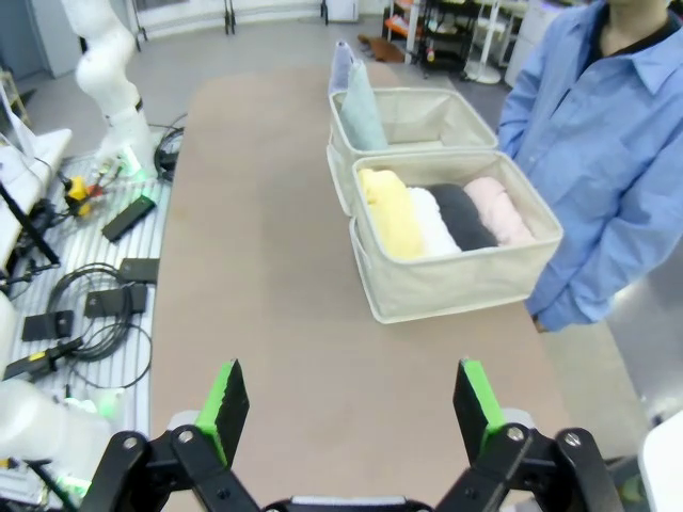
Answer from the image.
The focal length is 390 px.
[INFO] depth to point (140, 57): 128 inches
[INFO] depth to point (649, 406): 54 inches
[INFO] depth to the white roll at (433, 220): 23 inches
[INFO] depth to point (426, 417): 19 inches
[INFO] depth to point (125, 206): 36 inches
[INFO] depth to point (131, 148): 36 inches
